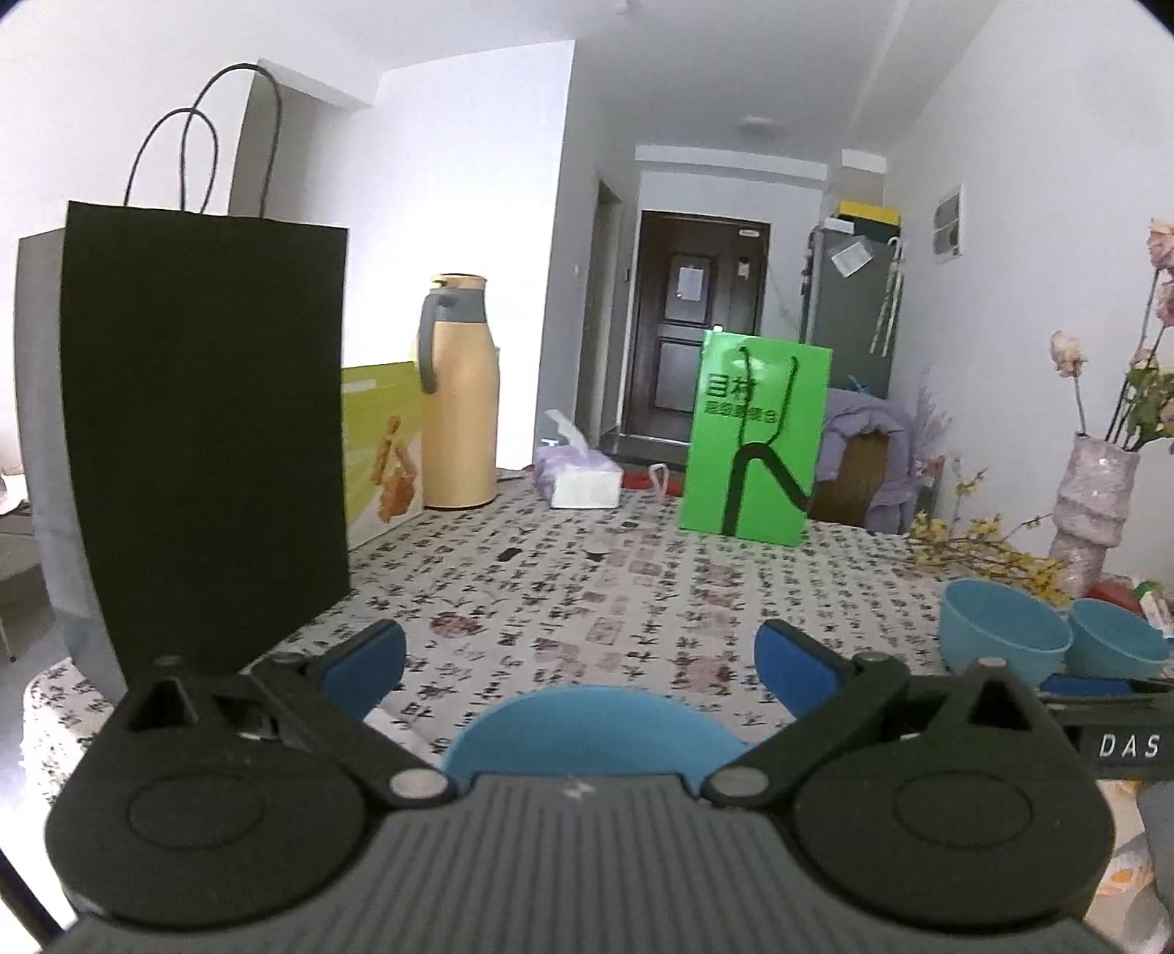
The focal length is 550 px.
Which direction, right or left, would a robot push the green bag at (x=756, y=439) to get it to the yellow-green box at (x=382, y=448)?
left
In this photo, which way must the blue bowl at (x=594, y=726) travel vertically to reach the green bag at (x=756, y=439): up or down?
up
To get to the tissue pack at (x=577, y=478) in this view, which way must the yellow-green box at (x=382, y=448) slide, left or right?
right
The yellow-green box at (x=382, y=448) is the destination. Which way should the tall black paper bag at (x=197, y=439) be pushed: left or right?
right
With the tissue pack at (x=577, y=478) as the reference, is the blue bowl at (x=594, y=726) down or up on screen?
down
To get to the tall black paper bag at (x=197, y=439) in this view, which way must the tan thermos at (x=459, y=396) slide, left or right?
left
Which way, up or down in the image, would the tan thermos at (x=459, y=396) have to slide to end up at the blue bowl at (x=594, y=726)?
down
